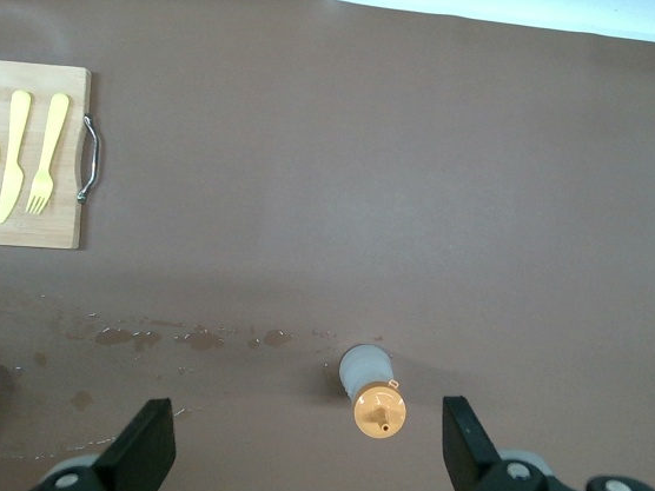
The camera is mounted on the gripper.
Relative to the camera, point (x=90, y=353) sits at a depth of 61.5 cm.
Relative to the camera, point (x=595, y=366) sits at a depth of 62.6 cm.
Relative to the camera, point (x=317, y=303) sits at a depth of 61.8 cm.
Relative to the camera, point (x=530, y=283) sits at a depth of 62.4 cm.
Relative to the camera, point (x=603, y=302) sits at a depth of 62.6 cm.
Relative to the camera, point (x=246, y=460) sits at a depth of 61.8 cm.
